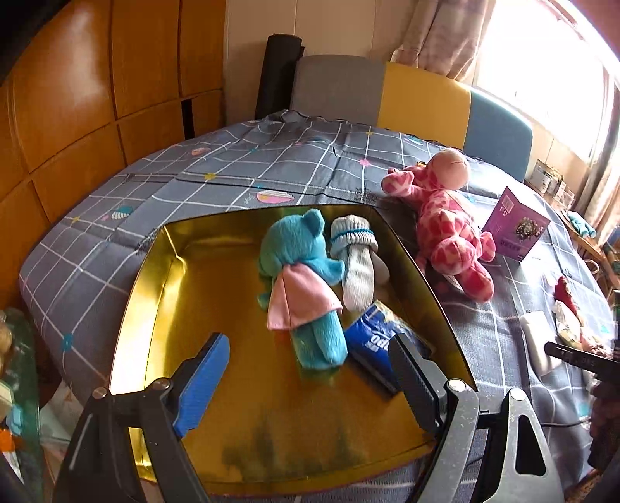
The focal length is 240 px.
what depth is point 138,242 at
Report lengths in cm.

30.4 centimetres

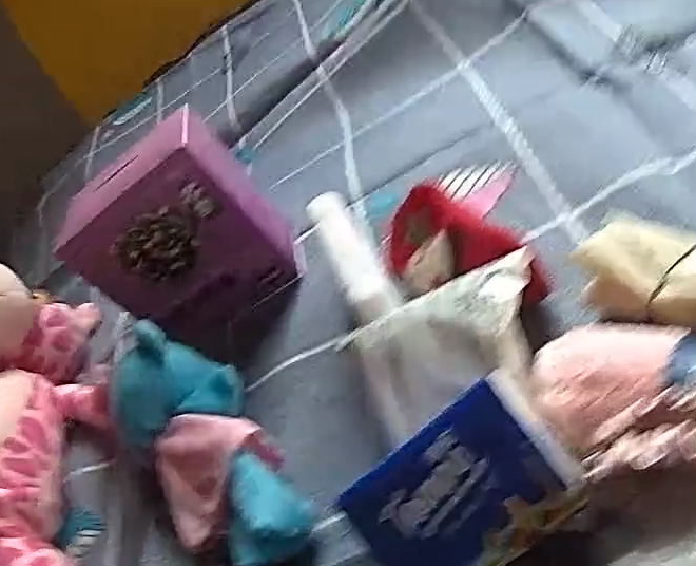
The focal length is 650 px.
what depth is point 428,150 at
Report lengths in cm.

41.6 centimetres

